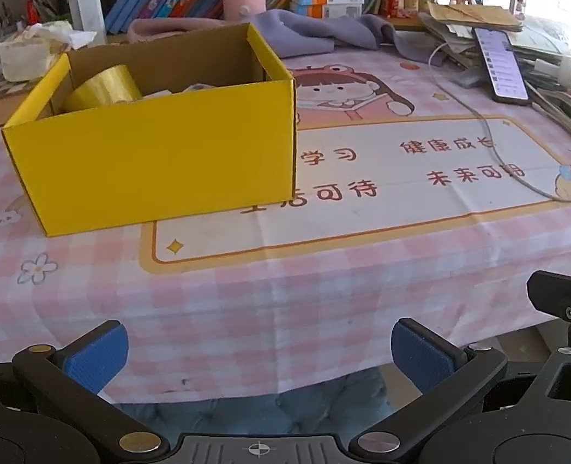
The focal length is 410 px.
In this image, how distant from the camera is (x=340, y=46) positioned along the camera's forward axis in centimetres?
72.6

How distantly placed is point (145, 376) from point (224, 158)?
221 millimetres

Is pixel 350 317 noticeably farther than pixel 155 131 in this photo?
Yes

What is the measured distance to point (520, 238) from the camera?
332 millimetres

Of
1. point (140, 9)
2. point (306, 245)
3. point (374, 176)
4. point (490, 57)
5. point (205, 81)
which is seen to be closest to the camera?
point (306, 245)

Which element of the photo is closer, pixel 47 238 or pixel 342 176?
pixel 47 238

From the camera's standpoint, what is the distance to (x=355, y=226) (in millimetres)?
342

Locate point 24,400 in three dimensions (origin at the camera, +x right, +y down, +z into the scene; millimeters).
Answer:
(-59, 39, 73)

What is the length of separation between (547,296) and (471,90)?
21.20 inches

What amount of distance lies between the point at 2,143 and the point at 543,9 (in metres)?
1.500

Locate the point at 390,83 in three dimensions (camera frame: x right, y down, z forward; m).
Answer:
(0.166, -0.229, 0.588)

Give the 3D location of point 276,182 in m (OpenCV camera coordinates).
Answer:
(-0.008, -0.042, 0.348)

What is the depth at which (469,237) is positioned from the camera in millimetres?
332

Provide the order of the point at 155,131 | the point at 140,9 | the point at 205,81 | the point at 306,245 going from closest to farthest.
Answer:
the point at 155,131 → the point at 306,245 → the point at 205,81 → the point at 140,9

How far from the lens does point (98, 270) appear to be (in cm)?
30.1

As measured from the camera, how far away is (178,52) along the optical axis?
0.436 meters

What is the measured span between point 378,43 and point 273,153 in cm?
53.1

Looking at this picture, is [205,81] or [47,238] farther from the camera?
[205,81]

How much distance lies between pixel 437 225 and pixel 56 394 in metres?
0.332

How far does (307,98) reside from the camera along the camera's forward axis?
0.536 meters

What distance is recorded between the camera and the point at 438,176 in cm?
40.1

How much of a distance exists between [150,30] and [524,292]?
2.262 feet

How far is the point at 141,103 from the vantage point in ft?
0.884
